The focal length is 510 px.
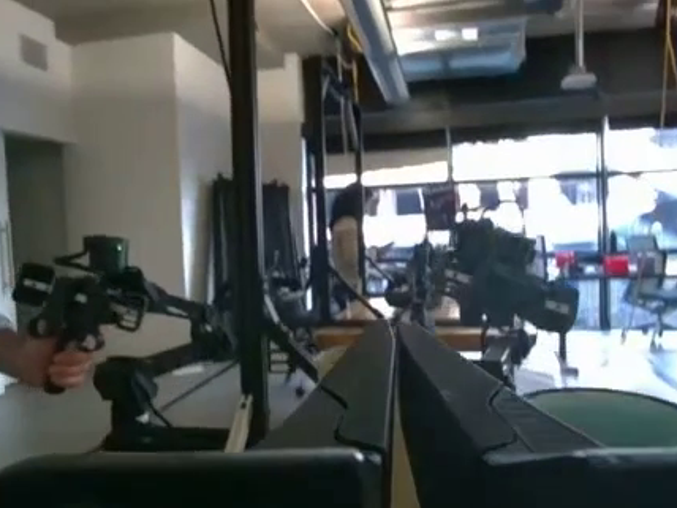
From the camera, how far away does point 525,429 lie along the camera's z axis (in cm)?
6.3

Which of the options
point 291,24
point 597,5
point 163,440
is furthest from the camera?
point 291,24

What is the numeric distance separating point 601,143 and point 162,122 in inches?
149.85

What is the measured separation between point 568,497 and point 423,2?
4238mm

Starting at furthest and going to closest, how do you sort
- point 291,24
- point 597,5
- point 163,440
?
point 291,24, point 597,5, point 163,440

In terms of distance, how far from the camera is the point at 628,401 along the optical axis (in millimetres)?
324

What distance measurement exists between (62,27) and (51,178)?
4.389ft

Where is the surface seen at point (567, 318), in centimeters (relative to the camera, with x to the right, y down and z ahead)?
(28.6, 8.1, 63.2)

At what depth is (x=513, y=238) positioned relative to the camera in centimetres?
65.2

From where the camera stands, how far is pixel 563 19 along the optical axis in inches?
163.68

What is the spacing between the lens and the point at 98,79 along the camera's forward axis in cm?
451.5

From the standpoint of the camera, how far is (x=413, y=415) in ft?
0.295

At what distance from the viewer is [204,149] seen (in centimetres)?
473.2

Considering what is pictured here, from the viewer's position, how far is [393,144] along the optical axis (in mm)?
4846

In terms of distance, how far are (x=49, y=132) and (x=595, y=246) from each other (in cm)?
477.1

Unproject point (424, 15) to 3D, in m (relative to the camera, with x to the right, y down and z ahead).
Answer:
(0.643, -1.775, 3.800)

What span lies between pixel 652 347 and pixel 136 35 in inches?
204.90

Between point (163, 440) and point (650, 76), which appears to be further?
point (650, 76)

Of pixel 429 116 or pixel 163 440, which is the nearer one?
pixel 163 440

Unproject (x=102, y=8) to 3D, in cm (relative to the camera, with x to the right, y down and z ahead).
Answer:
(-196.3, -203.9, 433.2)

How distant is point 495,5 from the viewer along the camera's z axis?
369.7 centimetres

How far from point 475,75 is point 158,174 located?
115.31 inches
